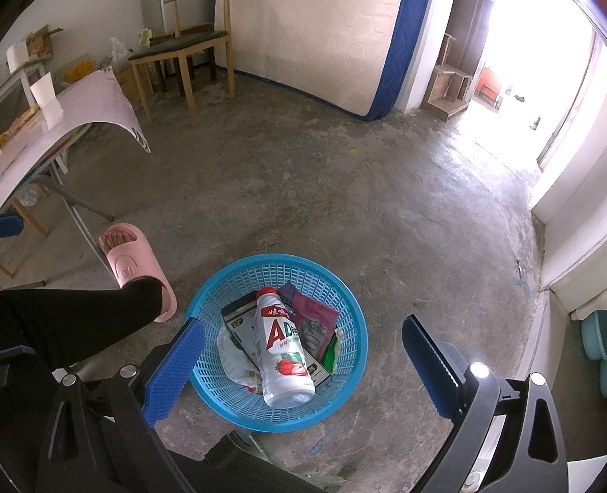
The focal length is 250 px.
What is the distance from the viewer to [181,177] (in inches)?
30.46

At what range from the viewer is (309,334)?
40.1 centimetres

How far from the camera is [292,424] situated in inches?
9.66

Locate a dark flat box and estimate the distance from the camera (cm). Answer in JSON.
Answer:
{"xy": [236, 314], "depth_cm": 40.3}

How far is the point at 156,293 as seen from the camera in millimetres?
451

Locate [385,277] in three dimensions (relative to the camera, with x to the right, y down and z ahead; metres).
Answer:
(0.212, 0.078, 0.609)

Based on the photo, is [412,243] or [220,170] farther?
[220,170]

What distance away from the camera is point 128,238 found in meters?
0.44

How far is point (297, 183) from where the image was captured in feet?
2.54

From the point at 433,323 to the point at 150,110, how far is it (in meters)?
1.71

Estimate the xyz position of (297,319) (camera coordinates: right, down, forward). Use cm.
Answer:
(-1.0, 12.4, 40.7)

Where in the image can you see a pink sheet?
(76, 103)

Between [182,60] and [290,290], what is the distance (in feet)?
3.19

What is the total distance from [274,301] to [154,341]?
35.3 centimetres

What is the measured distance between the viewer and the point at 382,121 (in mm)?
1065

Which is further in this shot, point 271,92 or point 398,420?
point 271,92

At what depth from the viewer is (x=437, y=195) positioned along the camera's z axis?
31.37 inches

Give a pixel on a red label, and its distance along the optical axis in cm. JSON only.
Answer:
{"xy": [275, 312], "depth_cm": 35.4}

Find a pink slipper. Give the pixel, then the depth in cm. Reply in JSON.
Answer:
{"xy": [132, 263], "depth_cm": 42.8}

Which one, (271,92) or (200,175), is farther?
(271,92)

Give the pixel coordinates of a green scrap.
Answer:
(272,454)

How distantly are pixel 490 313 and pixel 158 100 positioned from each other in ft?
6.60

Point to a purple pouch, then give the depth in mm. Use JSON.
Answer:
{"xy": [316, 320], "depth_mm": 390}
